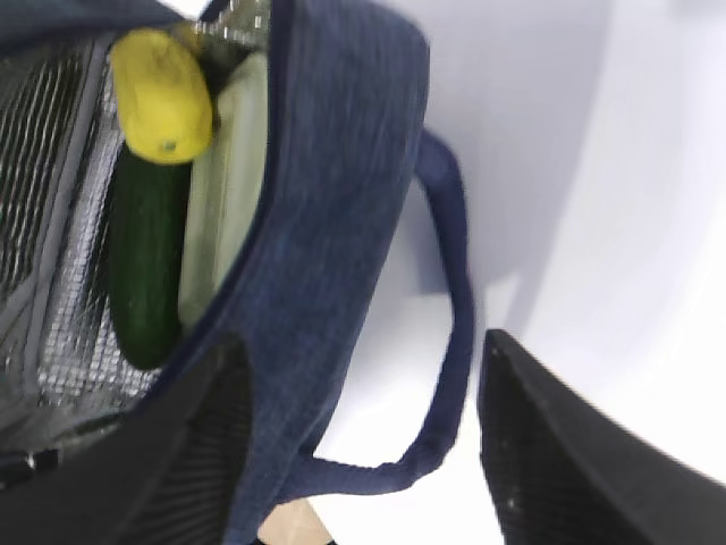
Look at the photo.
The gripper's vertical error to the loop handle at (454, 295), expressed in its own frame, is 0.047 metres down.
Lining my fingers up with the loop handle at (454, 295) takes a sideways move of 0.044 metres to the right.
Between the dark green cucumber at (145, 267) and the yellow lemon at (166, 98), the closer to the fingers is the yellow lemon.
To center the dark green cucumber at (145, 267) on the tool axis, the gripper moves 0.113 metres to the left and 0.060 metres down.
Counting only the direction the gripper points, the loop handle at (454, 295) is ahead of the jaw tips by 0.116 metres.
